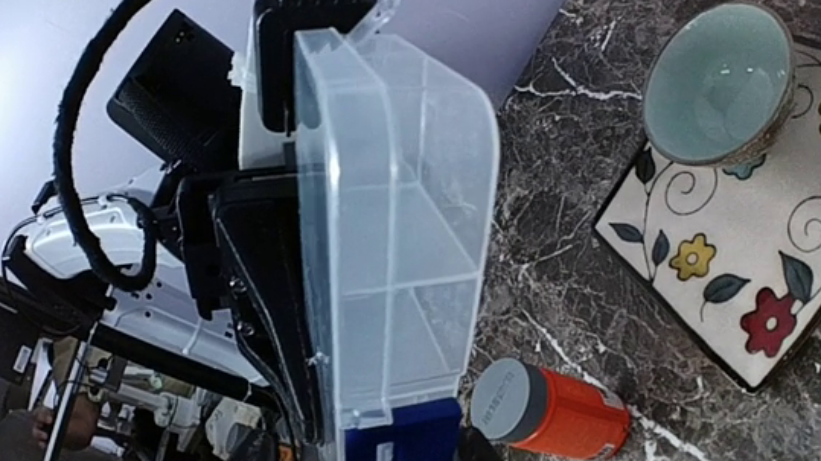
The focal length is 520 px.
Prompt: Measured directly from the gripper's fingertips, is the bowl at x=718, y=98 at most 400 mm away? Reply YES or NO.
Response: YES

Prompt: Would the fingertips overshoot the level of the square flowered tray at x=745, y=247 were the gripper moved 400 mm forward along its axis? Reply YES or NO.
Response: YES

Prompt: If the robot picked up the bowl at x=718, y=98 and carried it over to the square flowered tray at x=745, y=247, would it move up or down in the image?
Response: down

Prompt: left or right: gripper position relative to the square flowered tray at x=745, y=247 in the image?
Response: left

